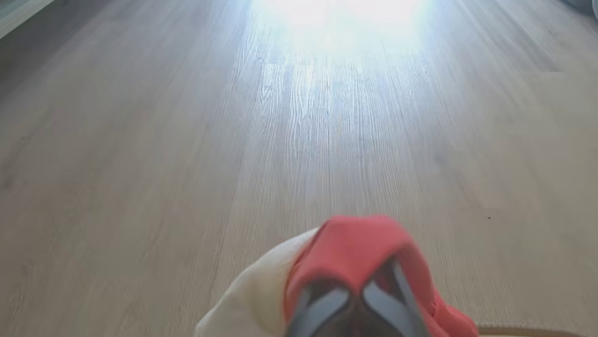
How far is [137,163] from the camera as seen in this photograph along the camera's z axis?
3.108ft

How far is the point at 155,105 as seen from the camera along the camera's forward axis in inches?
44.40

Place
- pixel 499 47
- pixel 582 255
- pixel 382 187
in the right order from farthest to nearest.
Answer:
pixel 499 47 > pixel 382 187 > pixel 582 255

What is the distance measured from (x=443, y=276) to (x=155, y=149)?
0.66m

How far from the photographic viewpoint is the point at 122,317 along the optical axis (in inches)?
25.98

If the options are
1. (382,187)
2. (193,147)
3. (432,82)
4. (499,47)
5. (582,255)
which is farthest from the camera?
(499,47)

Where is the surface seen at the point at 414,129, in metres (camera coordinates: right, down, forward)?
(0.272, -0.093, 0.996)

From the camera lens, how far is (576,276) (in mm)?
639

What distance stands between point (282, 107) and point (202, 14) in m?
0.71

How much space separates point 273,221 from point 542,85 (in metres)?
0.88

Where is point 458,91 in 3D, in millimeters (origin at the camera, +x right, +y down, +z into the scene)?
(433, -214, 1131)

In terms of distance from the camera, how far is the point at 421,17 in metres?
1.57

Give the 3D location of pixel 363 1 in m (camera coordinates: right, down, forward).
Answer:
(0.256, -0.667, 1.711)

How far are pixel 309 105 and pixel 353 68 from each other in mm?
246

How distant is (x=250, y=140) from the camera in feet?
3.25

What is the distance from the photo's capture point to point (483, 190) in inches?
32.22

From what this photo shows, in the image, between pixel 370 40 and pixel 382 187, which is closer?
pixel 382 187

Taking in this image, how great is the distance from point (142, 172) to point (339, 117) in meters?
0.45

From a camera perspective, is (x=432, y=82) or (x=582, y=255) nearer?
(x=582, y=255)

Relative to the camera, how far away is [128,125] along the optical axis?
1056 millimetres

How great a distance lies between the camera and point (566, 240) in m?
0.70

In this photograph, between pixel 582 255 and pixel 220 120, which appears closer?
pixel 582 255

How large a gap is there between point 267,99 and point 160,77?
322 millimetres
